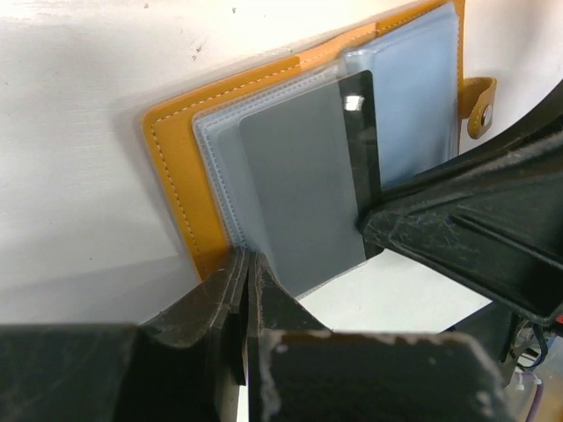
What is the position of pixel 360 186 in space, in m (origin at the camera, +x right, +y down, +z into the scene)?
(0.034, -0.011, 0.170)

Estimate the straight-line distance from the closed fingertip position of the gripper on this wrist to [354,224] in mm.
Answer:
55

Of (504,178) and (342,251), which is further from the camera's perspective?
(342,251)

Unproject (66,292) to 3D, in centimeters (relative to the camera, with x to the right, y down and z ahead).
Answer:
(-6.9, 2.6, 11.7)

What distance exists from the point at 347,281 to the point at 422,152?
0.075m

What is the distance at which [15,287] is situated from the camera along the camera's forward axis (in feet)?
0.353

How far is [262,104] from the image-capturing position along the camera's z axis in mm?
131

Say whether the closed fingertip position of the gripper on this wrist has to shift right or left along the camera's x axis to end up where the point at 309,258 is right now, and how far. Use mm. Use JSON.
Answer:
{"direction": "right", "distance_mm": 25}

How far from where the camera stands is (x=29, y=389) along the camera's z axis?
0.029 m

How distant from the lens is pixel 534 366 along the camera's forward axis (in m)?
0.409

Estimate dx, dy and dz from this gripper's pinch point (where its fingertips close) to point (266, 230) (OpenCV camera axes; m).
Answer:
(0.007, -0.010, 0.001)

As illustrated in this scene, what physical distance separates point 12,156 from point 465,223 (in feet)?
0.519

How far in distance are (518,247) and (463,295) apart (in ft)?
0.491

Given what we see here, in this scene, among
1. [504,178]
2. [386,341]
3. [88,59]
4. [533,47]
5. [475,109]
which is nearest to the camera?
[386,341]

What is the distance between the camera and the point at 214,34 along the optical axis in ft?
0.391

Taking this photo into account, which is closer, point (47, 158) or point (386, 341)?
point (386, 341)

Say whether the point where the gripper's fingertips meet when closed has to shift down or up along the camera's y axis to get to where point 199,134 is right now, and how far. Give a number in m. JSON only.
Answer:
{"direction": "up", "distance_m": 0.043}

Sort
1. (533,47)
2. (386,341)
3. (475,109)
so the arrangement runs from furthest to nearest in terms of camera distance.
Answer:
(533,47) > (475,109) > (386,341)

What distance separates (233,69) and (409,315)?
0.197m

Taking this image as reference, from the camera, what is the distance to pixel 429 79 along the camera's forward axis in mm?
177

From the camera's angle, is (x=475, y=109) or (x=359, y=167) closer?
(x=359, y=167)

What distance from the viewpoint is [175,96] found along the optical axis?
0.387 ft

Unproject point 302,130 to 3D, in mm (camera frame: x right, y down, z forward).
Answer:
(7, -30, 143)

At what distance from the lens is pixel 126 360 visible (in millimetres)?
33

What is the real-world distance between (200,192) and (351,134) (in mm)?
68

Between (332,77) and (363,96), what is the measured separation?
1.8 centimetres

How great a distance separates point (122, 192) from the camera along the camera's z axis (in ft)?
0.387
